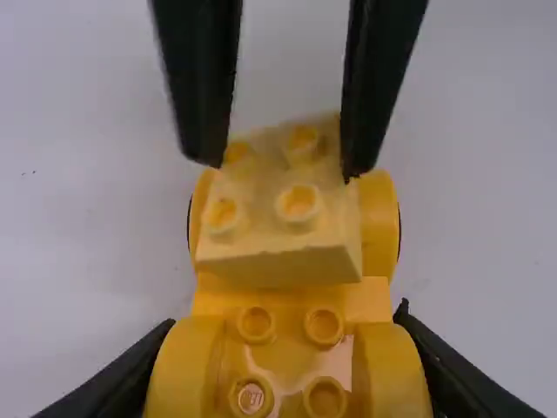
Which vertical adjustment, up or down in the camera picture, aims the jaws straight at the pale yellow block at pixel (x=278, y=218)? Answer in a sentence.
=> Seen from the hand camera, aiming at the pale yellow block at pixel (x=278, y=218) calls for a shift up.
